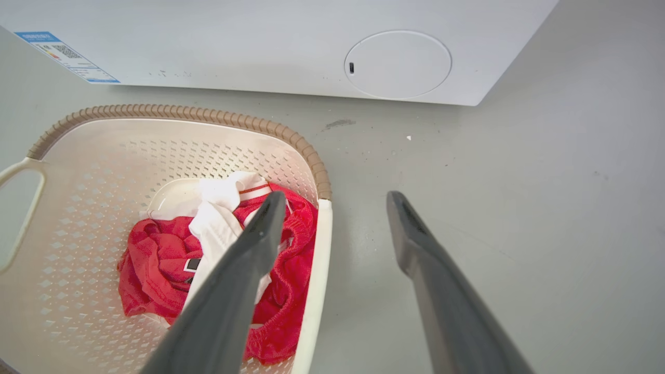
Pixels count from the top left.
1. Who's farther from the camera here, the surface at [563, 19] or the surface at [204, 131]?
the surface at [563, 19]
2. How far back from the lens is the surface at [84, 240]?
30.1 cm
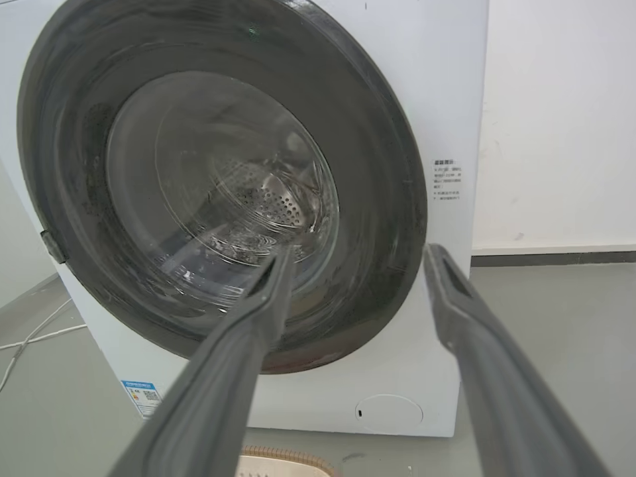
3. Who's farther from the camera here, the surface at [344, 312] or the surface at [510, 226]?
the surface at [510, 226]
4. How far back from the lens is the surface at [33, 158]?
42.6 cm
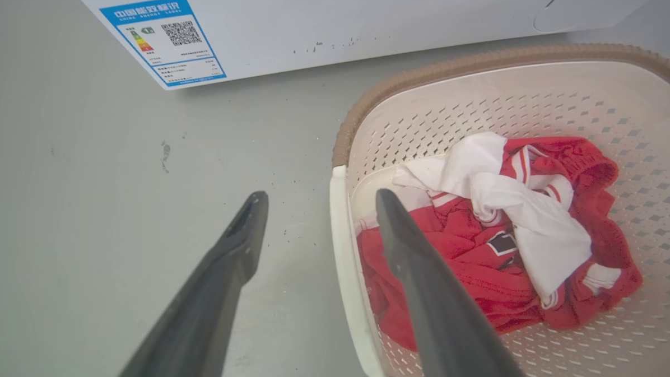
5. Who's farther from the camera here, the surface at [52, 291] or the surface at [549, 56]?
the surface at [52, 291]
6. How far back from the lens is the surface at [570, 294]?
26.1 cm
